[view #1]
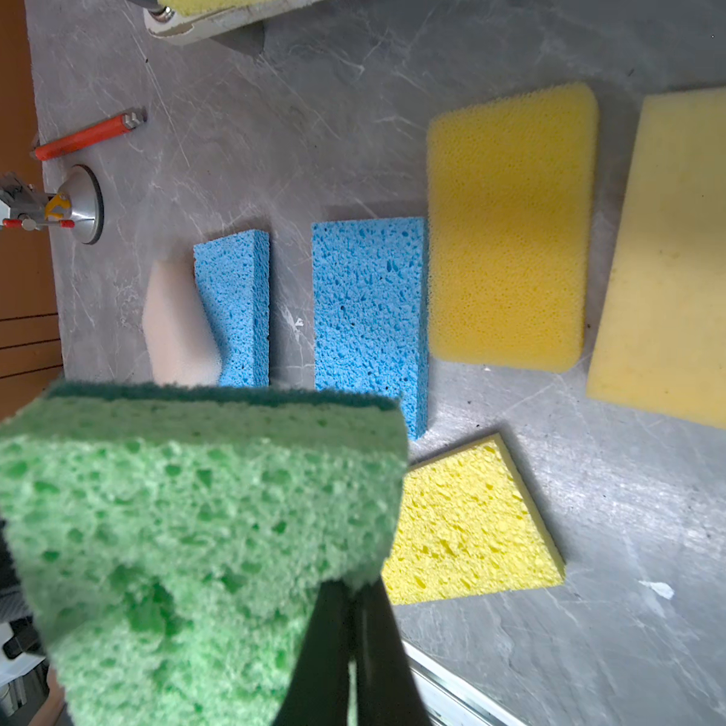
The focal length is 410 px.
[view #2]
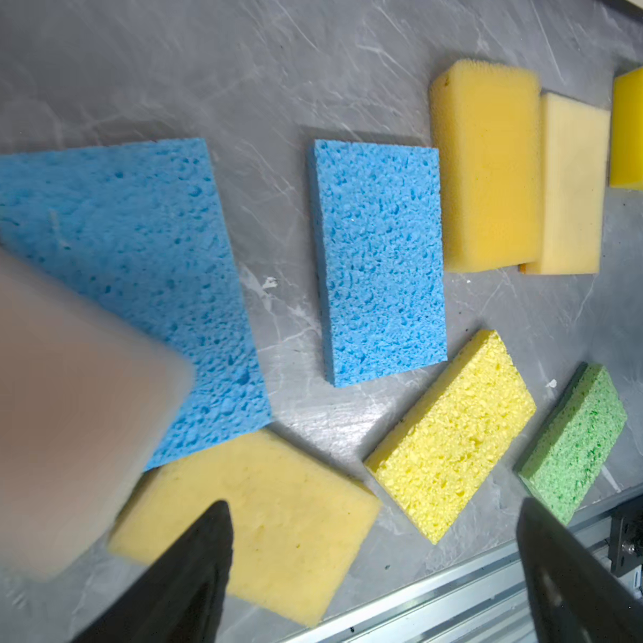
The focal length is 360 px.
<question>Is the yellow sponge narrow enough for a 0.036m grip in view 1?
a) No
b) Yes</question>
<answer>a</answer>
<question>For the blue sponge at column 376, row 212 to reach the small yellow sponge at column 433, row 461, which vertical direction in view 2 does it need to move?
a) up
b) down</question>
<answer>b</answer>
